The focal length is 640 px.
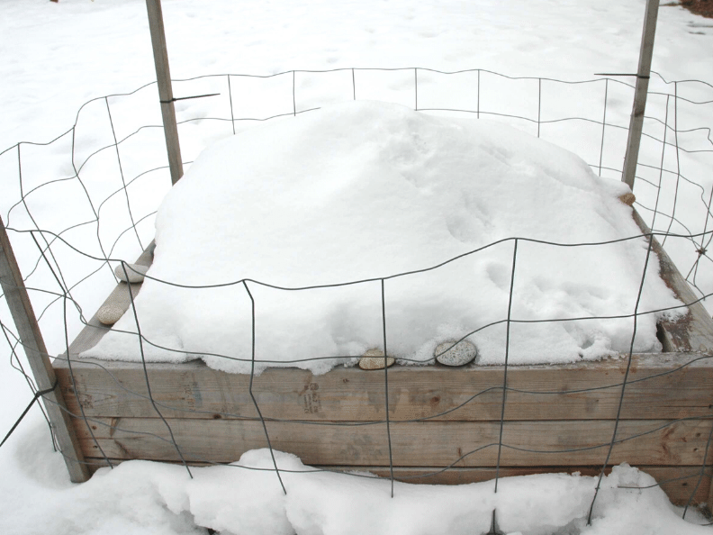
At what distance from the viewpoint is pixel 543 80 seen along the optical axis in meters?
3.43

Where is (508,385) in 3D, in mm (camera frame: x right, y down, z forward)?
(303, 235, 1265)

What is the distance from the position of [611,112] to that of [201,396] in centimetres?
259

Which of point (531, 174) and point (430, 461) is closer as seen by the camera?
point (430, 461)

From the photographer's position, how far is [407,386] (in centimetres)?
128

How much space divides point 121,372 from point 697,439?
120 cm

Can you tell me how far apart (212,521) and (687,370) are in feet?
3.30

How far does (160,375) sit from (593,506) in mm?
942

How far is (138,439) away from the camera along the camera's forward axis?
1.42 metres

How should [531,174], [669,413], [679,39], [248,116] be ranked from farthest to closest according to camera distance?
1. [679,39]
2. [248,116]
3. [531,174]
4. [669,413]

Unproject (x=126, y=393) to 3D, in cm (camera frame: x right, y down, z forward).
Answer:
(-49, 27, 137)

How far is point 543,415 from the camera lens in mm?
1291

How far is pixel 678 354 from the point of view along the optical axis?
1.27 meters

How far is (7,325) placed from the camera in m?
2.01

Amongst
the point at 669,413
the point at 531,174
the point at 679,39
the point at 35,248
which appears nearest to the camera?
the point at 669,413

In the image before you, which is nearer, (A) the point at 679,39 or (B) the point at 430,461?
(B) the point at 430,461

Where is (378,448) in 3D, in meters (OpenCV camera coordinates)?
(0.05, 0.39, 1.36)

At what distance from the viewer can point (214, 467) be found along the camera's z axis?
141 centimetres

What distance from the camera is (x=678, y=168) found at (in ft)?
8.00

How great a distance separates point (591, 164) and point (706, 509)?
172 centimetres

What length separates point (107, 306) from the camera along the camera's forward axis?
1.57 meters

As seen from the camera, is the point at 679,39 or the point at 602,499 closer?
the point at 602,499

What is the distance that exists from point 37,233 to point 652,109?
285 cm
